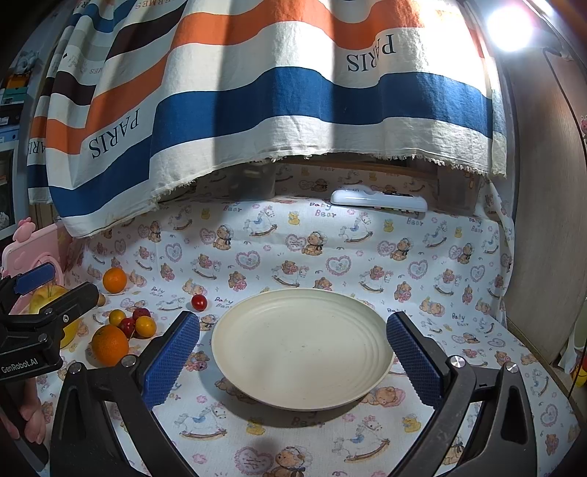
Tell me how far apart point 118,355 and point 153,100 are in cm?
34.3

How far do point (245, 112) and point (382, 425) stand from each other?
14.29 inches

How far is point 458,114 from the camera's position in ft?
0.59

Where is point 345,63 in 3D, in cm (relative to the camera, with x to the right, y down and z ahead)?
(8.2, -29.3, 26.3)

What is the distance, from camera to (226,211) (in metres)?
0.31

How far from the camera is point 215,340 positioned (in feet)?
0.69

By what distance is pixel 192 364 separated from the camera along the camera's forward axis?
7.85 inches

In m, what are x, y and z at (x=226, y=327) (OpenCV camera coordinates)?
(-0.078, 0.092, 0.240)

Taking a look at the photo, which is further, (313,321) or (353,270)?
(353,270)

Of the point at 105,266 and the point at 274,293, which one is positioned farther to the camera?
the point at 105,266

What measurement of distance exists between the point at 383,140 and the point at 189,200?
31.0 centimetres

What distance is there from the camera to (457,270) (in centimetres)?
30.1

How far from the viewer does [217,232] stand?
31.6 centimetres

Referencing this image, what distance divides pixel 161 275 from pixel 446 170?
522 mm

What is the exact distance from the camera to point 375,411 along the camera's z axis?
151 mm

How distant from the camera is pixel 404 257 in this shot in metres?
0.31

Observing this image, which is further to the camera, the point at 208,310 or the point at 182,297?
the point at 182,297

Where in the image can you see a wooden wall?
(543, 220)

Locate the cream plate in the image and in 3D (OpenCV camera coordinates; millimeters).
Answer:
[256,374], at (-36, 124, 193)
